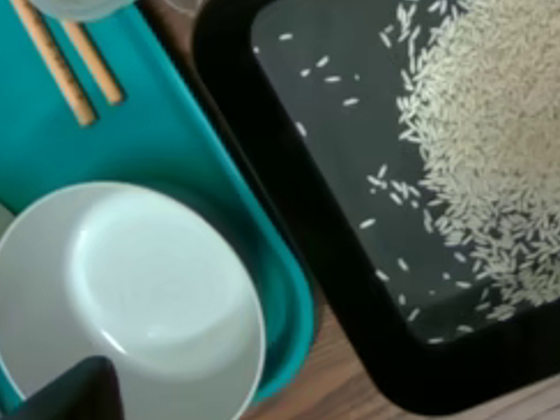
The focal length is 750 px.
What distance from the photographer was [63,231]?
1.111ft

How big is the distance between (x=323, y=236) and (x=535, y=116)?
0.100 metres

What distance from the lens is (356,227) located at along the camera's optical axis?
1.063 feet

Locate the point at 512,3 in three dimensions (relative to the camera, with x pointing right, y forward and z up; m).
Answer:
(0.091, 0.277, 0.080)

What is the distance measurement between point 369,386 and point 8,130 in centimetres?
20.3

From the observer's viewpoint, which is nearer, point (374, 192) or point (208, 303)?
point (374, 192)

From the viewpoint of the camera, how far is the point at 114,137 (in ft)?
1.116

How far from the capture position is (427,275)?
32.3 centimetres

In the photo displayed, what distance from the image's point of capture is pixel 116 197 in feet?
1.097

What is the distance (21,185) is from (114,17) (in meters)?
0.094

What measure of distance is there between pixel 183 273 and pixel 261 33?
11.5cm

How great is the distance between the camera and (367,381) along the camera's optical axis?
34.8 cm

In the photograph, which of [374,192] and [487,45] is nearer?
[487,45]

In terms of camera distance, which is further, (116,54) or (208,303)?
(208,303)

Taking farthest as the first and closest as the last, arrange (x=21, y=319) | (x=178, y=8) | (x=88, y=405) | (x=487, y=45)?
(x=21, y=319) > (x=178, y=8) > (x=487, y=45) > (x=88, y=405)

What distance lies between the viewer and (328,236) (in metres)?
0.321

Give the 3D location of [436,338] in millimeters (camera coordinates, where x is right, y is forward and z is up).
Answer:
(69, 331, -55)

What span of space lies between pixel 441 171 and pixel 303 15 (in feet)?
0.283

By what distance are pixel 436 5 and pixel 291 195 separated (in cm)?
9.8

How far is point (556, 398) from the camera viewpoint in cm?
32.5

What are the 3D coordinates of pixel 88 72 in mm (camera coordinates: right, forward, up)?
(-84, 333, 61)

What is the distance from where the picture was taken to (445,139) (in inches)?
11.85

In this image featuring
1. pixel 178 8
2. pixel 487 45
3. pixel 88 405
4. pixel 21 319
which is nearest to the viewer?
pixel 88 405
